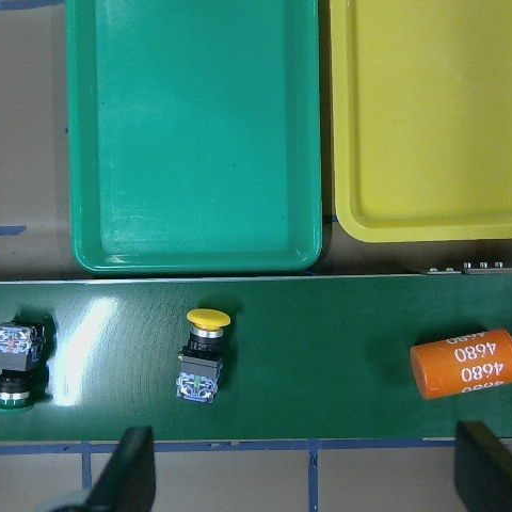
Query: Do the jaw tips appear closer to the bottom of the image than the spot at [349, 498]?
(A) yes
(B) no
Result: B
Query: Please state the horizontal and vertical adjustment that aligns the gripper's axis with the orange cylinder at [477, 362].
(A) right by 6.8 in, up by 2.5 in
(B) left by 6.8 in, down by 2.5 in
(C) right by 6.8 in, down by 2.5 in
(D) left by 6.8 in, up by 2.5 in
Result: C
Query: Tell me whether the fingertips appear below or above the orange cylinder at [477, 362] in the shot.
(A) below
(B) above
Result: A
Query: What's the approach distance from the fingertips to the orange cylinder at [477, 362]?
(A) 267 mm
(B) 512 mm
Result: A
